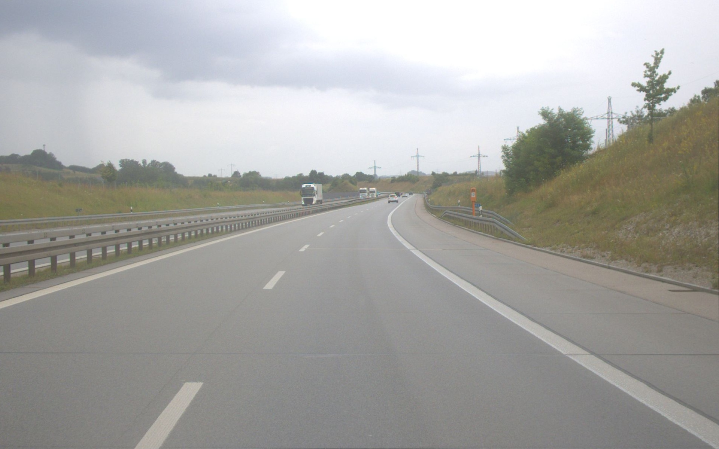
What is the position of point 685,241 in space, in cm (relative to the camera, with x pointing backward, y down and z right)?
(-3123, 52, 800)

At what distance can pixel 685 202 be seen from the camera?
3780 centimetres

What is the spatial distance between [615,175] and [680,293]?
39947 millimetres

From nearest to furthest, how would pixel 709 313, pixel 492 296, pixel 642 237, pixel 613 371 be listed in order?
pixel 613 371 < pixel 709 313 < pixel 492 296 < pixel 642 237

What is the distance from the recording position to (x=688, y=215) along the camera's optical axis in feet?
115

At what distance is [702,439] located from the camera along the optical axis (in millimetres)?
8405

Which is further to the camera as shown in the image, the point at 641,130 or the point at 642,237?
the point at 641,130

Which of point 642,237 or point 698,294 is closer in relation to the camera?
point 698,294

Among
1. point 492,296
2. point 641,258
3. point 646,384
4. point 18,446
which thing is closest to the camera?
point 18,446

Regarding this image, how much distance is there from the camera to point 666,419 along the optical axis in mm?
9188

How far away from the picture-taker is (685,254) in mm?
29426

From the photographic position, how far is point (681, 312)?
18132mm

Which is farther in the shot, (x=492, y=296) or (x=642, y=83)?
(x=642, y=83)

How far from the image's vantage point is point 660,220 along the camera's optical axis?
37279 mm

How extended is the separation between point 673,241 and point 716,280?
9261mm

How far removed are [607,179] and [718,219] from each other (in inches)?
1180

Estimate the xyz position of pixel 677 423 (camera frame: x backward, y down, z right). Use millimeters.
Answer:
(-8946, 1411, 2232)

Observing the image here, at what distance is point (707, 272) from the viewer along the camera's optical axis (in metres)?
25.2

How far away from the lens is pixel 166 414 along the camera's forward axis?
358 inches

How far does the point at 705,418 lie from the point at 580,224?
4104cm

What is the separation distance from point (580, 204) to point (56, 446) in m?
54.3

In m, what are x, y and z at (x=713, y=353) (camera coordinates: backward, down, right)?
(-13.30, 1.38, 3.69)

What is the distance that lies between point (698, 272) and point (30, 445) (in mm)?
19820
